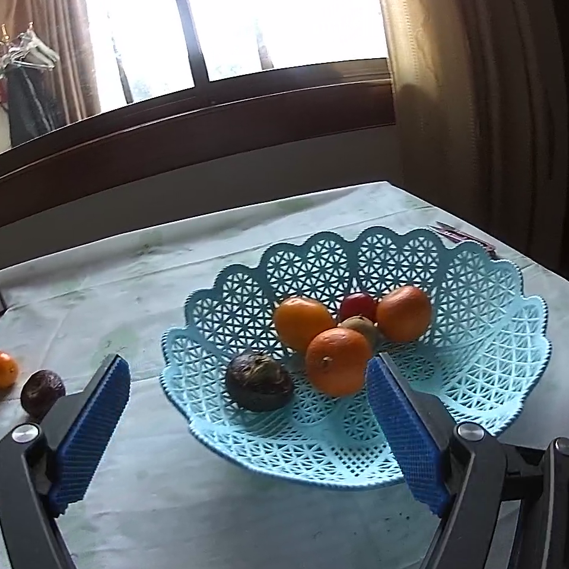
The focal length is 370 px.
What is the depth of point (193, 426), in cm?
14.2
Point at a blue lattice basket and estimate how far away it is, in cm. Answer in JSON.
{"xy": [484, 350], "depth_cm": 17.6}
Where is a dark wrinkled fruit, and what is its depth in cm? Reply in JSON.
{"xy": [256, 382], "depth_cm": 19.2}
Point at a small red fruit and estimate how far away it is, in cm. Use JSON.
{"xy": [359, 304], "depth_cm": 24.4}
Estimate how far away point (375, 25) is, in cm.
80.8
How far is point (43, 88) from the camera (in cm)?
161.1
